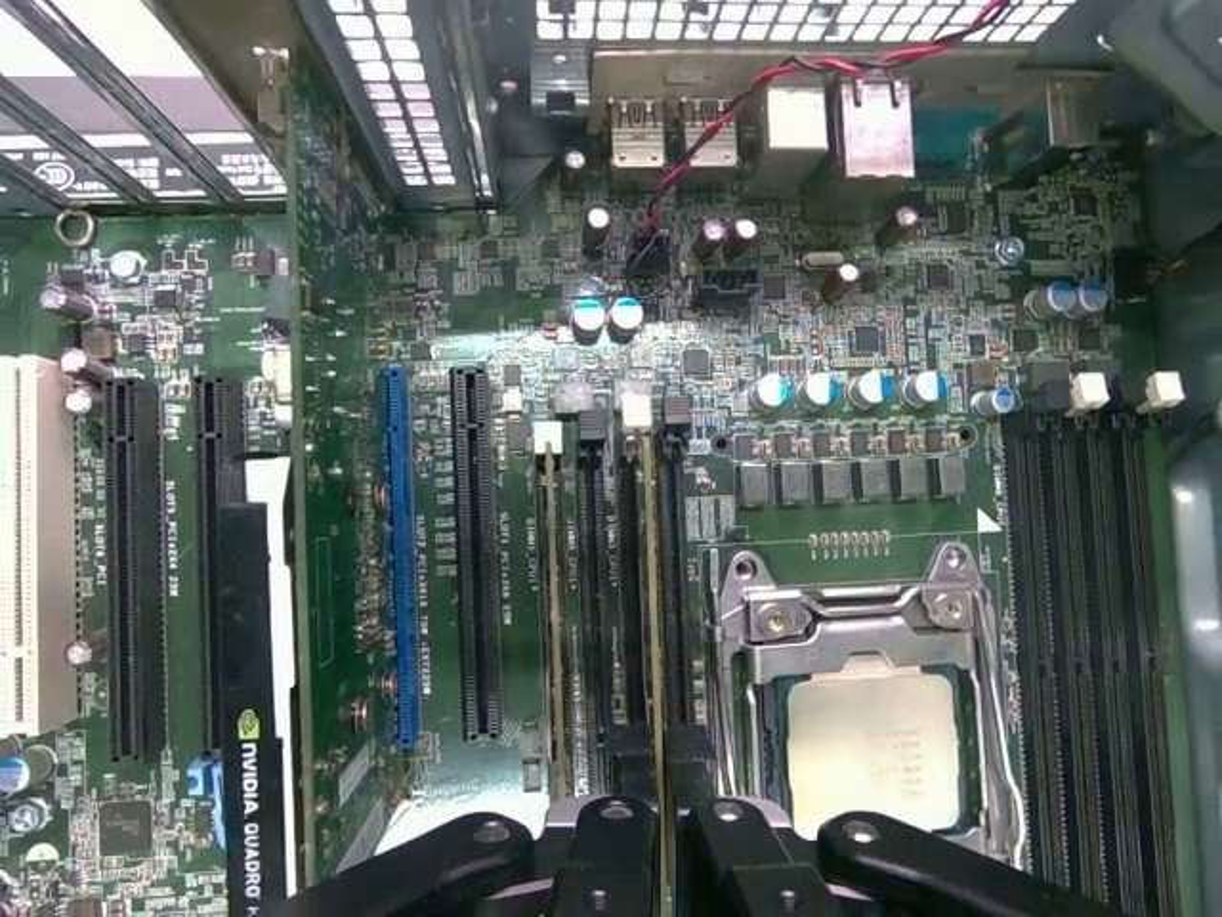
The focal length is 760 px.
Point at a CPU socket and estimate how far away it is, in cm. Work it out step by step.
Position in the image: (879, 725)
Edges: (712, 712), (1002, 702)
Size in the image = sqrt((1002 - 712)^2 + (712 - 702)^2) = 290 px
True size: about 7.5 cm
Depth = focal length * true size / size in the image = 760 * 7.5 / 290 = 19.7 cm
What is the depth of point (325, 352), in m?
0.13
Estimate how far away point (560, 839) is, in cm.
10.9
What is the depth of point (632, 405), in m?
0.18
